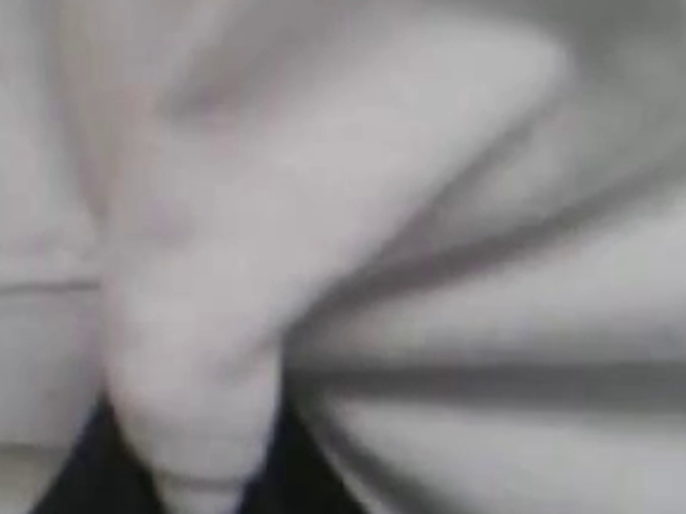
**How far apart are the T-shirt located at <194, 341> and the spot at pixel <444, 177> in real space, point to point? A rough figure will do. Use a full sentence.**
Taking depth into account, the T-shirt located at <194, 341> and the spot at pixel <444, 177> are 3 centimetres apart.

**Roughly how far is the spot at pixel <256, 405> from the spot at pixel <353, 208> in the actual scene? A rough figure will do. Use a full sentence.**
As the crow flies, the spot at pixel <256, 405> to the spot at pixel <353, 208> is 2 centimetres.

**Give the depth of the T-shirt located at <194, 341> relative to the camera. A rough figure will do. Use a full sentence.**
The range from the camera to the T-shirt located at <194, 341> is 10 centimetres.

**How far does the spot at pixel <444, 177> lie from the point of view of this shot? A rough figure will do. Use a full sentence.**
The range from the camera to the spot at pixel <444, 177> is 10 centimetres.

